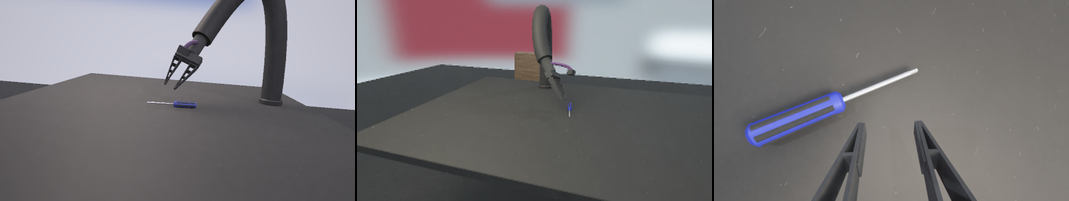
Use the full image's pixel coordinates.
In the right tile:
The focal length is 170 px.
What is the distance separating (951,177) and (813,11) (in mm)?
180

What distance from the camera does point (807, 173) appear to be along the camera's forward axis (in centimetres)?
14.8

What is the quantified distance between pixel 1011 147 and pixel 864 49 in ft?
0.790

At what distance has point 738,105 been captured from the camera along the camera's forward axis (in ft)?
0.444

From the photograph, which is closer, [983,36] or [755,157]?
[755,157]

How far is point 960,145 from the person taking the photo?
208mm

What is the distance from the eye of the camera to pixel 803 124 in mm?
135

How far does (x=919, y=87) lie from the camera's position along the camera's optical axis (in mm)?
195

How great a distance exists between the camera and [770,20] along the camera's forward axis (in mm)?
148

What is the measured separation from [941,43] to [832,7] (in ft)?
0.431

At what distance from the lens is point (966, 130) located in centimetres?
21.3

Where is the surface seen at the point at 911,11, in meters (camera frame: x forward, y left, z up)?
(0.199, -0.023, 0.106)

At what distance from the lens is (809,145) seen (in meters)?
0.151

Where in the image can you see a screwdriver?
(805, 115)

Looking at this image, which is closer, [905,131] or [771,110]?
[771,110]

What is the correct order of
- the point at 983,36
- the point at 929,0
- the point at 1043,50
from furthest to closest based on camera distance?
1. the point at 1043,50
2. the point at 983,36
3. the point at 929,0

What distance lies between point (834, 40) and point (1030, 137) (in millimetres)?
303

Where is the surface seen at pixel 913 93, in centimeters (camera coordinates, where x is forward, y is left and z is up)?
(19.1, -2.5, 0.8)
